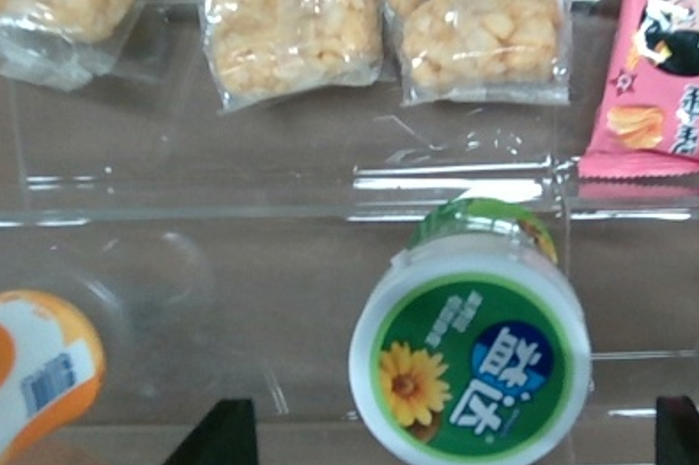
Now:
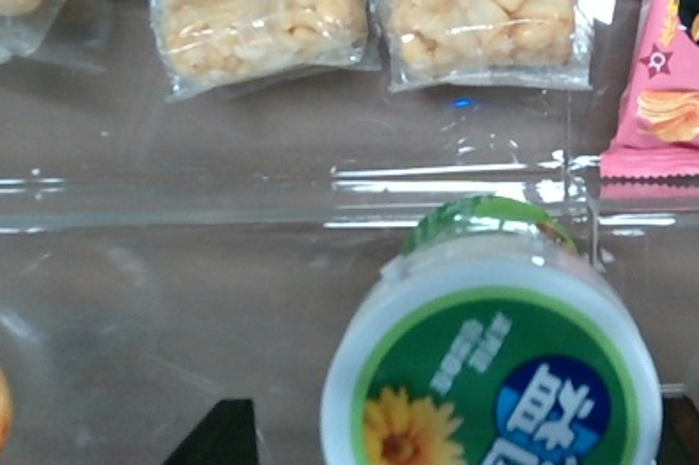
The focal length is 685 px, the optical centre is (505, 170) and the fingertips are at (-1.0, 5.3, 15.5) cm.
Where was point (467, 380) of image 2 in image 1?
[451, 338]
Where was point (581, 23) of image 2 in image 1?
[561, 49]
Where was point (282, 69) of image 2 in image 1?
[312, 87]
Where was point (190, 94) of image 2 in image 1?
[236, 108]
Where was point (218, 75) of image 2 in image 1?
[260, 91]
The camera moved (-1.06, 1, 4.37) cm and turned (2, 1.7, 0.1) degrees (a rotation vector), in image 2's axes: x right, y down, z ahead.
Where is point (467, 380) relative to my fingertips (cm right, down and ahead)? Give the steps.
Match in image 1: (451, 338)
Lens distortion: small
Corrected for the turn = (451, 338) rotated by (-2, -1.7, -0.1) degrees = (430, 364)
Disparity in x = 430 - 467 = -37 px
Pixels from centre = 430 - 505 = -75 px
Depth = (focal length * move right - pixels from centre * move ahead) / disparity = (685 * (-1.06) - (-75) * 4.37) / (-37) = (-726.1 - (-327.75)) / (-37) = -398.35 / (-37) = 10.8 cm
Right of the camera = (x - centre x) * depth / focal length = (467 - 505) * 10.8 / 685 = -0.6 cm
Down from the camera = (y - centre y) * depth / focal length = (380 - 170) * 10.8 / 685 = 3.3 cm
Offset = (right, down, depth) - fingertips = (-0.6, 3.3, 10.8) - (-1.0, 5.3, 15.5) = (0.4, -2.0, -4.7) cm
Is that point where the fingertips would close? no
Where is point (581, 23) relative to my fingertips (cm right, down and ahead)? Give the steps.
Match in image 1: (561, 49)
Lens distortion: small
Corrected for the turn = (561, 49) rotated by (-2, -1.7, -0.1) degrees = (540, 74)
Disparity in y = 74 - 23 = 51 px
Pixels from centre = 74 - 170 = -96 px
Depth = (focal length * move down - pixels from centre * move ahead) / disparity = (685 * 1 - (-96) * 4.37) / 51 = (685 - (-419.52)) / 51 = 1104.52 / 51 = 21.7 cm
Right of the camera = (x - centre x) * depth / focal length = (581 - 505) * 21.7 / 685 = 2.4 cm
Down from the camera = (y - centre y) * depth / focal length = (23 - 170) * 21.7 / 685 = -4.7 cm
Offset = (right, down, depth) - fingertips = (2.4, -4.7, 21.7) - (-1.0, 5.3, 15.5) = (3.4, -10.0, 6.2) cm
Is that point where the fingertips would close? no
